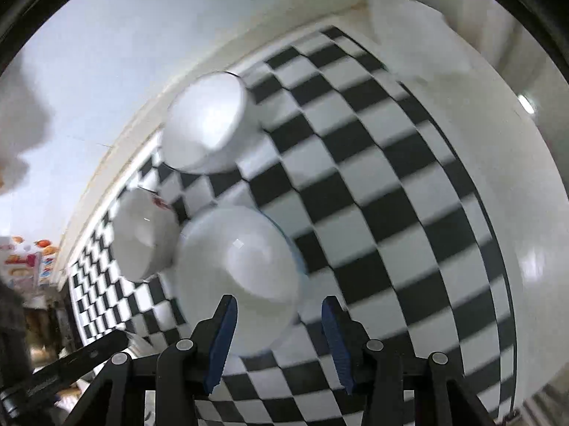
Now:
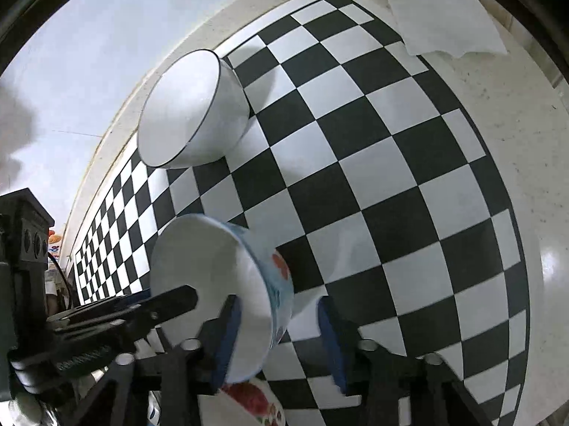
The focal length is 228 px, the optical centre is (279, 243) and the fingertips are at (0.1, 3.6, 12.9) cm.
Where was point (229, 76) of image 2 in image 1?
[247, 95]
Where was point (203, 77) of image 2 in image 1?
[226, 95]
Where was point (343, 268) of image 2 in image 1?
[344, 251]
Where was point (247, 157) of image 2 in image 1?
[257, 164]
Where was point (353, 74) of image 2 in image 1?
[345, 96]
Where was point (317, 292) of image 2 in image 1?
[323, 271]
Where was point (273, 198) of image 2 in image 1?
[282, 197]
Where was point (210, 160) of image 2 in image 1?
[223, 168]
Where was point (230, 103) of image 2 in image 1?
[247, 118]
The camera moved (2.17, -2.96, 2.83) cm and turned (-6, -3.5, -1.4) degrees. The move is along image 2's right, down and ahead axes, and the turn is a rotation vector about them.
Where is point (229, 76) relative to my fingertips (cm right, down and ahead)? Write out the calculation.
Same point in image 1: (247, 95)
Lens distortion: too large to triangulate
Depth ≈ 13.2 cm
Right of the camera ≈ -3.7 cm
Down from the camera ≈ -12.4 cm
From the fingertips = (right, down, depth) - fingertips = (-3.7, -12.4, 13.2) - (0.1, 3.6, 12.9) = (-3.8, -16.0, 0.3) cm
Between the fingers? no
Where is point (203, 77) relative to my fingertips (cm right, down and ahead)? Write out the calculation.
Same point in image 1: (226, 95)
Lens distortion: too large to triangulate
Depth ≈ 16.4 cm
Right of the camera ≈ -7.1 cm
Down from the camera ≈ -15.7 cm
From the fingertips = (right, down, depth) - fingertips = (-7.1, -15.7, 16.4) - (0.1, 3.6, 12.9) = (-7.2, -19.3, 3.5) cm
Between the fingers? no
